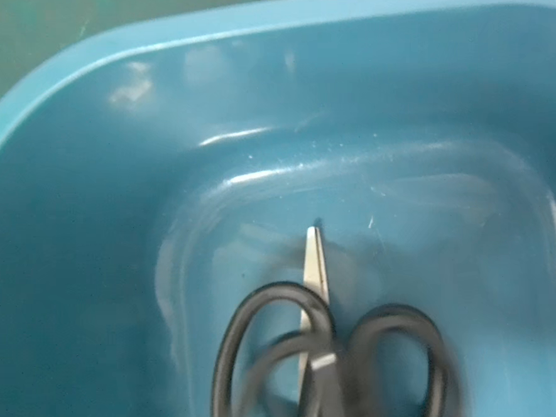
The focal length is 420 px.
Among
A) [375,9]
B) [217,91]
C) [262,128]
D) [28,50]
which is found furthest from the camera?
[28,50]

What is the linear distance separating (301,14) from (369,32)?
16mm

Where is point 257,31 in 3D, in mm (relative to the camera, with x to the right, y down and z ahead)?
(-3, -35, 98)

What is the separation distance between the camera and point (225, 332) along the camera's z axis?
141 mm

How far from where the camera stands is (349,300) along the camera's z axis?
14.0 centimetres

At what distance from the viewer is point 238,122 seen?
134mm

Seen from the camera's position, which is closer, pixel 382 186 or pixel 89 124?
pixel 89 124

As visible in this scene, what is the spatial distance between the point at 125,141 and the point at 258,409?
0.087m

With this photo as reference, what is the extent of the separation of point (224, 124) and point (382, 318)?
74 millimetres

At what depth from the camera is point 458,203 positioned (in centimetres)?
13.7

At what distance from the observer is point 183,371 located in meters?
0.147

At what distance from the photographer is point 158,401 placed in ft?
0.472

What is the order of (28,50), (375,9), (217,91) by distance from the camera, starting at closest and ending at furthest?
1. (375,9)
2. (217,91)
3. (28,50)

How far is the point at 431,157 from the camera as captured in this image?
14.1 centimetres

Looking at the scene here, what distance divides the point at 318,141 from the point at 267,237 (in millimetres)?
35

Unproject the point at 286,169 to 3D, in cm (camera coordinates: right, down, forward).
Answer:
(0.4, -1.2, 14.8)

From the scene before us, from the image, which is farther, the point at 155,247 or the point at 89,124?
the point at 155,247

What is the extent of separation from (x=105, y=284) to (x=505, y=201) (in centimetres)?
12.9

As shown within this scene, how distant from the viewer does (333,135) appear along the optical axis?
0.470ft

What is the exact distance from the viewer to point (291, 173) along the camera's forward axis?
5.82 inches

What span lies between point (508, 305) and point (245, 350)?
9.1 centimetres

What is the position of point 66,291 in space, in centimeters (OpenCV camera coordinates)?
(-5.3, 2.1, 12.1)

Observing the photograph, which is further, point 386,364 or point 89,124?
point 386,364
